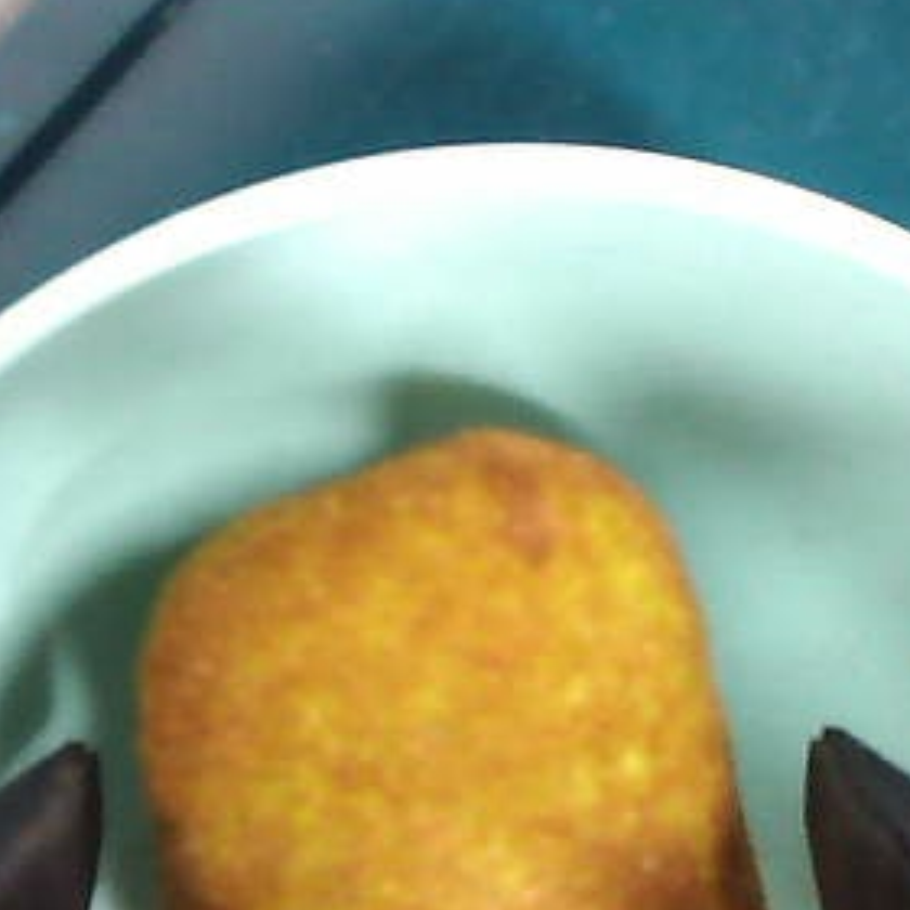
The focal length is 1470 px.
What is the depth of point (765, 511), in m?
0.14
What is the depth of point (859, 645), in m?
0.14
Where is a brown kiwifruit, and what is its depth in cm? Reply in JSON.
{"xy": [453, 817], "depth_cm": 10.7}
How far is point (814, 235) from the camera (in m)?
0.11
